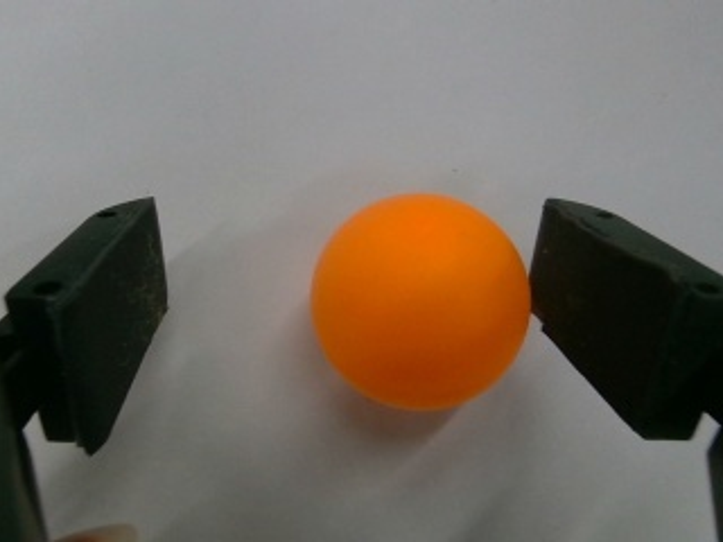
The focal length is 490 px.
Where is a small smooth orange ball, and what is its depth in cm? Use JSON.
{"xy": [421, 301], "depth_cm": 7.7}
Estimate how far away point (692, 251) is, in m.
0.126
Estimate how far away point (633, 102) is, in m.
0.139
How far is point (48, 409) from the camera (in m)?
0.067
